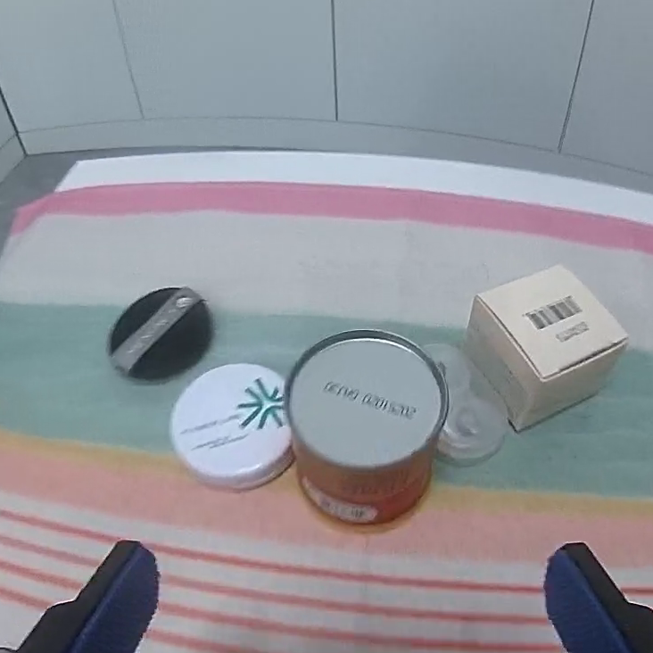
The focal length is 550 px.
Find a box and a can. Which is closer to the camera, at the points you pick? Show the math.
Box: pixel (540, 336), depth: about 21.5 cm
Can: pixel (366, 400), depth: about 18.4 cm
Depths: 18.4 < 21.5
Closer: can
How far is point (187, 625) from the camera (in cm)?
19.8
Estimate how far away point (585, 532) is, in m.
0.216
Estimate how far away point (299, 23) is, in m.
0.871
